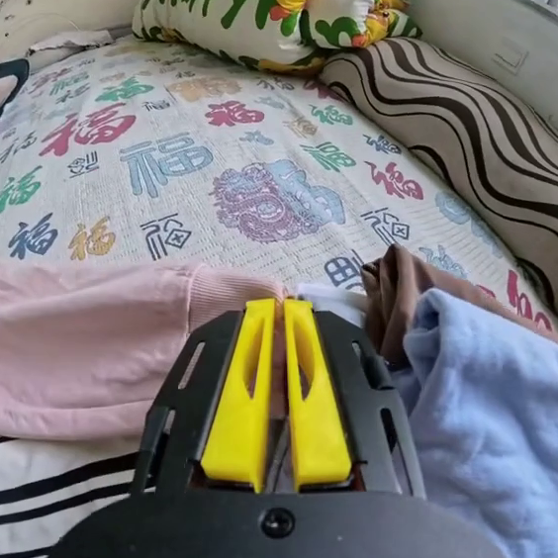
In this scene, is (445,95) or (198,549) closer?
(198,549)

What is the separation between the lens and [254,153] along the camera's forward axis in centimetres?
49.4

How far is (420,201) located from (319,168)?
0.21 m

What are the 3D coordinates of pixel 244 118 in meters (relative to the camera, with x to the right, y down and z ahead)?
(-0.077, -0.365, 0.577)

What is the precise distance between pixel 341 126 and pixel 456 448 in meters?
0.70

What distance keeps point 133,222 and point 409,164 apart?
587mm

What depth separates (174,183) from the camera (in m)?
0.42

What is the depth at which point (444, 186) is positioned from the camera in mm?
569

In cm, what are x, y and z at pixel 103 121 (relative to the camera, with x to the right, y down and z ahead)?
(-40.5, -37.6, 52.1)

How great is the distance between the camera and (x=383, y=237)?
0.42 metres

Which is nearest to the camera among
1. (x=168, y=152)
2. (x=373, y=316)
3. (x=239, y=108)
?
(x=373, y=316)

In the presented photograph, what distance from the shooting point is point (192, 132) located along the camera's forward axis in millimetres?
517

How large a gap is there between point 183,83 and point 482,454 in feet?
3.14

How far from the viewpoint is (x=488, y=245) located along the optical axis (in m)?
0.48

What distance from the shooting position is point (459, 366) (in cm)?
12.3

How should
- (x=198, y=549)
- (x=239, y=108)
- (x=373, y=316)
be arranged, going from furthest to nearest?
(x=239, y=108) > (x=373, y=316) > (x=198, y=549)

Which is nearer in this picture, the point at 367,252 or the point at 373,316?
the point at 373,316

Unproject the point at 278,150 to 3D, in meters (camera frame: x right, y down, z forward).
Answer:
(-0.002, -0.249, 0.513)

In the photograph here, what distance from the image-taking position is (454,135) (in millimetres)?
521

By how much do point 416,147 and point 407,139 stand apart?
0.03 metres

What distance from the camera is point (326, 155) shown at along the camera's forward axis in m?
0.53

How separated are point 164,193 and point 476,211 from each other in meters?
0.64

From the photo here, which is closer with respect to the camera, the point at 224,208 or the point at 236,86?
the point at 224,208
